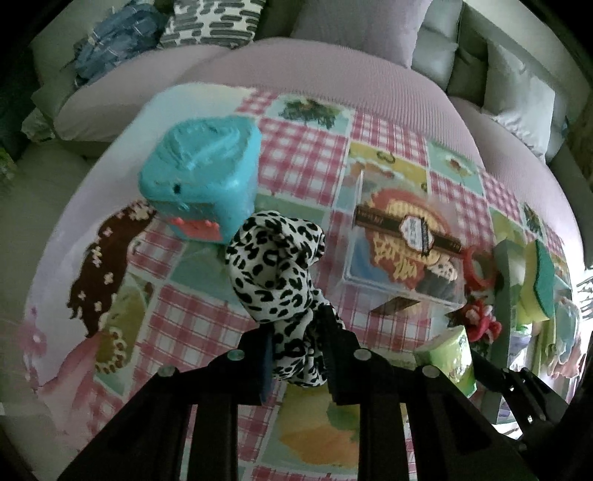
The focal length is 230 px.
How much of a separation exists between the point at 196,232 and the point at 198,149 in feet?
0.225

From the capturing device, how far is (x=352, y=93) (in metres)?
0.351

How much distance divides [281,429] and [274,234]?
0.495 ft

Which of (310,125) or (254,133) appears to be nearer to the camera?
(254,133)

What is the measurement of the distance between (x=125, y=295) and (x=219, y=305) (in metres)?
0.096

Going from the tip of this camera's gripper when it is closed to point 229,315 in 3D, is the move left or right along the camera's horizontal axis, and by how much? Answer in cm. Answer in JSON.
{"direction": "left", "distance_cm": 5.2}

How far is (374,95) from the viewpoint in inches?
14.09

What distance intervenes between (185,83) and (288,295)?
52.7 centimetres

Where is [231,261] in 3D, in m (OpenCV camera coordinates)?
(-0.028, 0.003, 0.096)

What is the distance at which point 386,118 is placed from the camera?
1.062 ft

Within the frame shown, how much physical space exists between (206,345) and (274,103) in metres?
0.331

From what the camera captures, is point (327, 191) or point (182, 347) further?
point (327, 191)

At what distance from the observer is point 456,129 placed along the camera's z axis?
14.43 inches

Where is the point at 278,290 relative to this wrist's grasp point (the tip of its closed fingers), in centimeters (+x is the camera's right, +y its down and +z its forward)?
(-0.7, -2.0, -4.0)

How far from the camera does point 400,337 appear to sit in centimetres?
17.7

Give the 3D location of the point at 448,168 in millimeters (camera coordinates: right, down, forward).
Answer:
(235, -133, 275)

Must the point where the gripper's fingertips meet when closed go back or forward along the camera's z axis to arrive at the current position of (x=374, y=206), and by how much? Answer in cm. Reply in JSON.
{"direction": "forward", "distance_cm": 2.3}

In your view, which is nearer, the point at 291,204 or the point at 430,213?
the point at 430,213

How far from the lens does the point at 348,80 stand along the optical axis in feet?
1.226

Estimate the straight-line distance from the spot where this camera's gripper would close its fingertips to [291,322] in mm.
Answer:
30

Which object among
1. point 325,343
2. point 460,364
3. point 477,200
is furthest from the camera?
point 477,200

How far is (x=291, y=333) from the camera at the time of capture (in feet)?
0.321

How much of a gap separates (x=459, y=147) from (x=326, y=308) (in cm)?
45.9

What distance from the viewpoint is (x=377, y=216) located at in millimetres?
148

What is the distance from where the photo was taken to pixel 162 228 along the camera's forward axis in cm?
19.8

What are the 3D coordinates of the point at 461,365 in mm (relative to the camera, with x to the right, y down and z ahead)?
(127, 85, 124)

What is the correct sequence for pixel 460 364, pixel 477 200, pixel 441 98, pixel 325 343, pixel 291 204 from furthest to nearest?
pixel 441 98, pixel 477 200, pixel 291 204, pixel 460 364, pixel 325 343
